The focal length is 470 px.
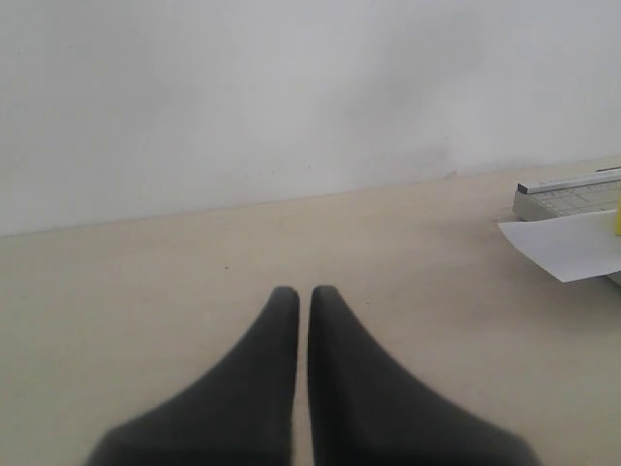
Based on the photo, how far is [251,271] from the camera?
0.544m

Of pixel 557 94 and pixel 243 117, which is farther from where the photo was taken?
pixel 557 94

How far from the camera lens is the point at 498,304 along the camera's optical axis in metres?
0.465

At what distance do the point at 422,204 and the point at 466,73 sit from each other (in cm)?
19.5

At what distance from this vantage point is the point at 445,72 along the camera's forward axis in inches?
25.83

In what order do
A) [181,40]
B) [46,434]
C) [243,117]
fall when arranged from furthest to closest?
[243,117]
[181,40]
[46,434]

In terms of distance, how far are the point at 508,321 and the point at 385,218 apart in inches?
9.15

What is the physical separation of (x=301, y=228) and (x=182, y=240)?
0.511 feet

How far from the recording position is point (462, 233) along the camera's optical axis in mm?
591

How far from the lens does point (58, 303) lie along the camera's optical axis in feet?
1.659

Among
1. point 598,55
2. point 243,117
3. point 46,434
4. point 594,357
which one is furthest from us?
point 598,55

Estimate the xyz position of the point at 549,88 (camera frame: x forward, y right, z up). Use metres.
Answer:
(0.702, 0.354, 0.214)

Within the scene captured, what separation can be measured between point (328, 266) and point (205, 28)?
0.323 metres

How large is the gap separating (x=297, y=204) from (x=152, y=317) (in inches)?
11.19

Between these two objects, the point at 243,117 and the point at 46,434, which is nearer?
the point at 46,434

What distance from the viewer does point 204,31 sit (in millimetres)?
568

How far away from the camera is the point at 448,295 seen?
0.480 meters

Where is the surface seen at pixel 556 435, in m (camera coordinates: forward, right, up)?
(0.337, 0.169, -0.138)

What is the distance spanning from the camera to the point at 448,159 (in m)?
0.728

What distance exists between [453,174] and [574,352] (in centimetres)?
38.8

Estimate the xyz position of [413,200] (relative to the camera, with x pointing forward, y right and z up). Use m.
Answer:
(0.679, 0.148, 0.047)

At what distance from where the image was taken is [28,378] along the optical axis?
16.30 inches

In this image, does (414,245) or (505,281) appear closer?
(505,281)
